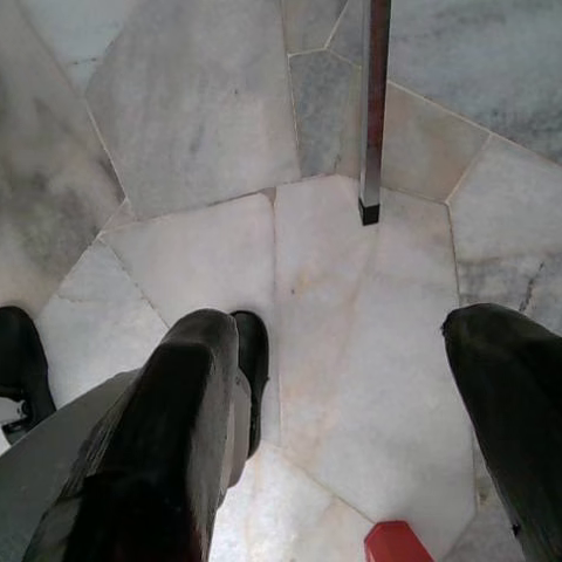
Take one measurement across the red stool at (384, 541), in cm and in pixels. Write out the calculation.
Actual size ≈ 7.2 cm
Endpoints: (364, 541), (419, 541)
Size in pixels = 419 - 364 = 55 px
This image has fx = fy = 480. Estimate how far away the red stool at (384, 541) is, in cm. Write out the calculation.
Depth = focal length * actual size / size in pixels = 480 * 7.2 / 55 = 62.8 cm
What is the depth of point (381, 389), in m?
0.650
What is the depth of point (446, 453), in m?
0.650
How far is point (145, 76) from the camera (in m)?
0.650
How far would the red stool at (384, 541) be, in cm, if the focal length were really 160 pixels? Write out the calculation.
Depth = focal length * actual size / size in pixels = 160 * 7.2 / 55 = 20.9 cm
